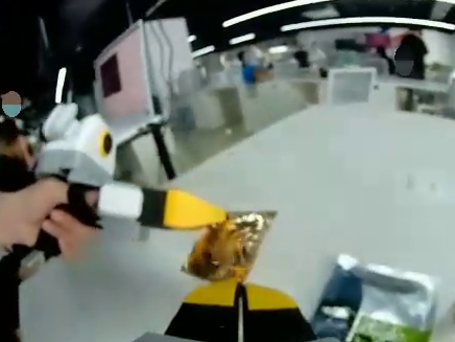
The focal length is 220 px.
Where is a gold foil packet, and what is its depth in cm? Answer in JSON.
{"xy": [224, 253], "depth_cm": 15.7}
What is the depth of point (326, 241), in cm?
24.2
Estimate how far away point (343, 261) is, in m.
0.206
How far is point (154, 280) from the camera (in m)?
0.233
